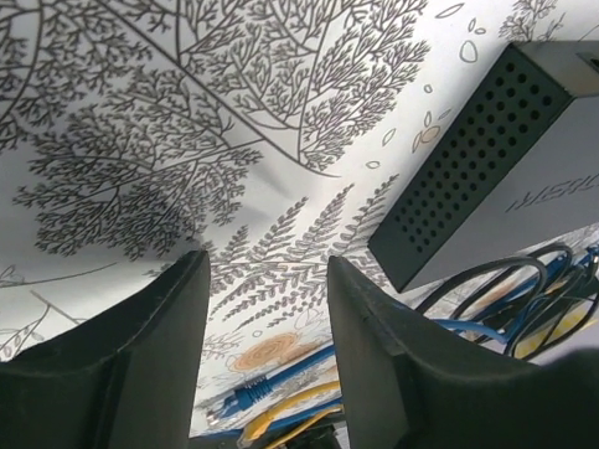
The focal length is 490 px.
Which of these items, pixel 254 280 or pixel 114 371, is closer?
pixel 114 371

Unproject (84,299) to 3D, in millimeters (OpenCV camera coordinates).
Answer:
(-64, 22, 141)

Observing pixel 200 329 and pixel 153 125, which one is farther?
pixel 200 329

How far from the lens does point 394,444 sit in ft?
0.221

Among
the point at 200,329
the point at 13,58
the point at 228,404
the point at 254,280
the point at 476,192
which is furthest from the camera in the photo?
the point at 228,404

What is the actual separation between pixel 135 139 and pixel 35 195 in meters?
0.025

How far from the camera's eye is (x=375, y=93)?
0.127 metres

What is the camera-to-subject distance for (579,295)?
20.30 inches

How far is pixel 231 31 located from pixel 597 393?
0.266ft

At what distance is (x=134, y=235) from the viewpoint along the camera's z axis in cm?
12.7

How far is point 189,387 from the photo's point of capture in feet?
0.369

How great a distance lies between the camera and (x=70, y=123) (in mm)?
89

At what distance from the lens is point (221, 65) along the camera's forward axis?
96 mm

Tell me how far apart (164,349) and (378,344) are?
3.8cm

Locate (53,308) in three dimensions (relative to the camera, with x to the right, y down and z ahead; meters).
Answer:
(-0.071, 0.024, 0.137)

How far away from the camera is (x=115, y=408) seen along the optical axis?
6.0 cm

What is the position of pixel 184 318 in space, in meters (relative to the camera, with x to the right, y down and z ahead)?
(-0.025, 0.020, 0.105)

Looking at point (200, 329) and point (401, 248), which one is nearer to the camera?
point (200, 329)

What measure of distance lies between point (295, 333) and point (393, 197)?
0.368ft

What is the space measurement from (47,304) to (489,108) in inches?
5.55

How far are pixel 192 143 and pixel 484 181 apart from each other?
3.69 inches

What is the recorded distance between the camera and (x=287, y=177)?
0.459ft

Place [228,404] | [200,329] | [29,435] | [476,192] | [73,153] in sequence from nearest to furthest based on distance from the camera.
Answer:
1. [29,435]
2. [73,153]
3. [200,329]
4. [476,192]
5. [228,404]
